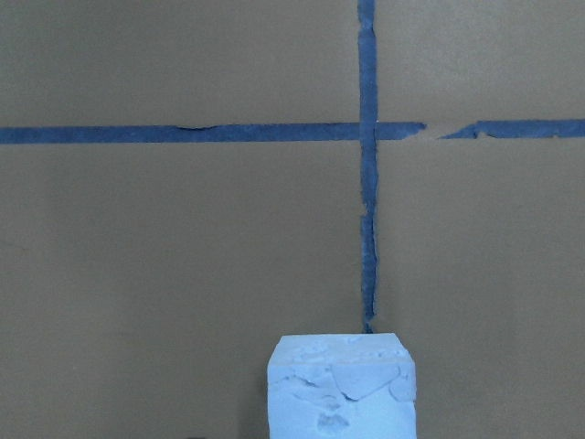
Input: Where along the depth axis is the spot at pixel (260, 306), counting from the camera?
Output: Around 24 cm
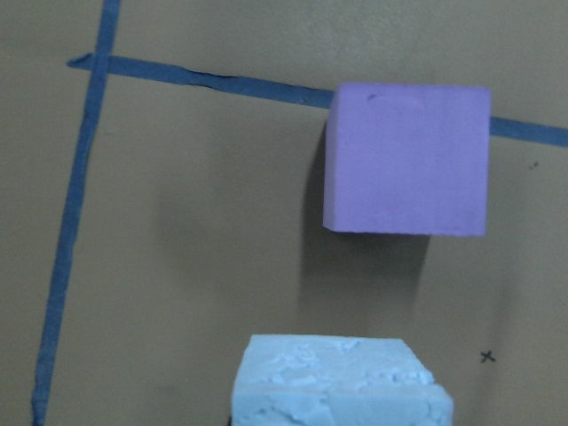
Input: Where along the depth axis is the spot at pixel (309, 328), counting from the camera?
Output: Around 22 cm
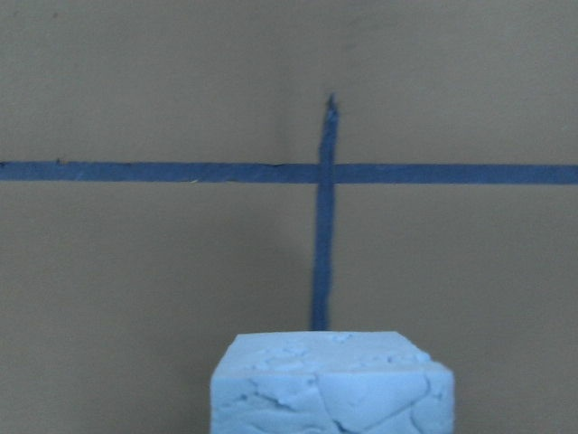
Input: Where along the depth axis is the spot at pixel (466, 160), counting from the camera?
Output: Around 21 cm
